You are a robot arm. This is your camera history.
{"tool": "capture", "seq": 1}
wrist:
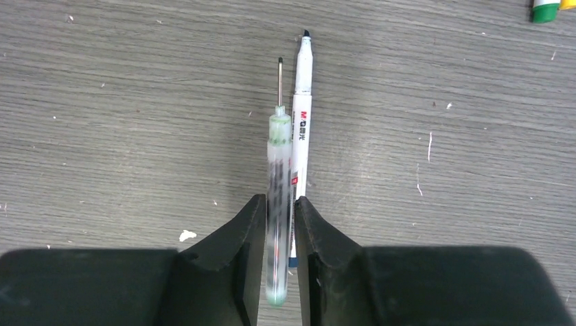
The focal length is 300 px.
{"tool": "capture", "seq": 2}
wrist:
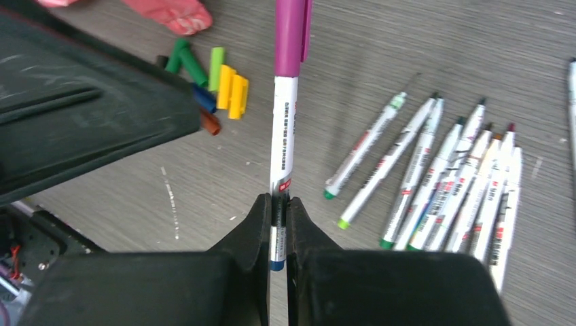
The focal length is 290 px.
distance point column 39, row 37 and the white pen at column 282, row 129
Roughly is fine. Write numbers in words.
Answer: eighty-five millimetres
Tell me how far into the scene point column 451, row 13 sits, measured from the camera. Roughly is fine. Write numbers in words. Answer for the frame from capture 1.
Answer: one hundred fifty-nine millimetres
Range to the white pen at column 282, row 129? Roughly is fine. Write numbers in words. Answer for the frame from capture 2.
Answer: one hundred twenty-six millimetres
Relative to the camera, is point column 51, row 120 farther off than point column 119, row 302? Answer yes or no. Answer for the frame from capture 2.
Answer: yes
